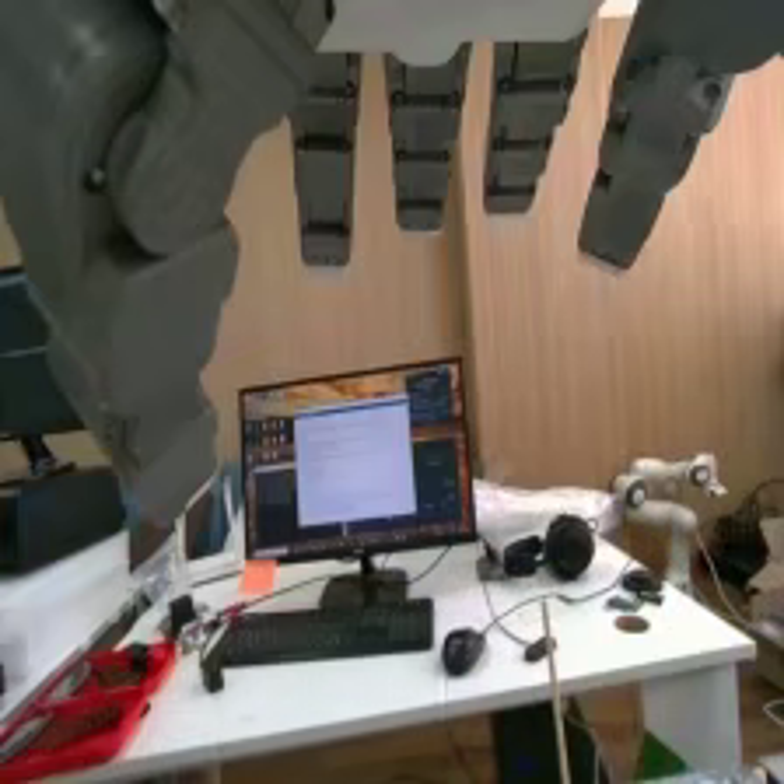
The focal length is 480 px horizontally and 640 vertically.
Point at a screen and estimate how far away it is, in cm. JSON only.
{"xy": [358, 463], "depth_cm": 110.0}
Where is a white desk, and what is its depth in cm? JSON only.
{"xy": [351, 701], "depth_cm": 75.7}
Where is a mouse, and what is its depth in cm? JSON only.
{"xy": [460, 652], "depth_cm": 79.1}
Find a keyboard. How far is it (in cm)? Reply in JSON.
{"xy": [323, 635], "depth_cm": 92.5}
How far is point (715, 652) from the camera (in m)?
0.755
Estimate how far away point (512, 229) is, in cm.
256.8
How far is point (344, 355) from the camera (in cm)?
274.9
